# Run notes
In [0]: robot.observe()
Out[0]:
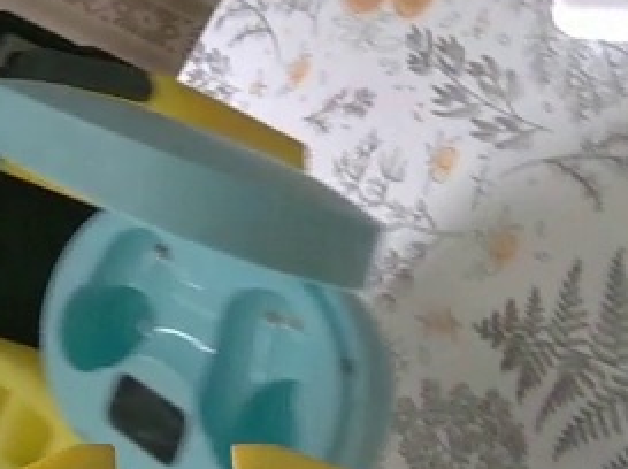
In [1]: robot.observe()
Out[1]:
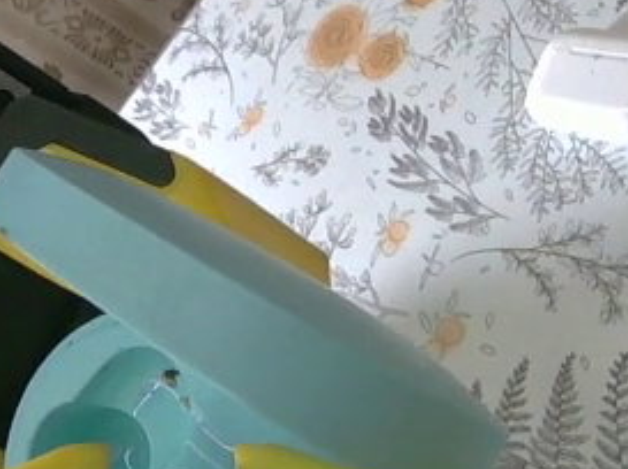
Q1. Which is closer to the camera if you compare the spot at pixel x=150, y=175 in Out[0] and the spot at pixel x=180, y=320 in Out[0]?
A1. the spot at pixel x=150, y=175 in Out[0]

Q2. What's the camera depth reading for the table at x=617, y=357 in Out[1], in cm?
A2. about 34.6 cm

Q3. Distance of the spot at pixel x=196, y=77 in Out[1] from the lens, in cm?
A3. about 58.0 cm

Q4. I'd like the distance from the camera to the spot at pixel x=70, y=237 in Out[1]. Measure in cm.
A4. about 9.5 cm

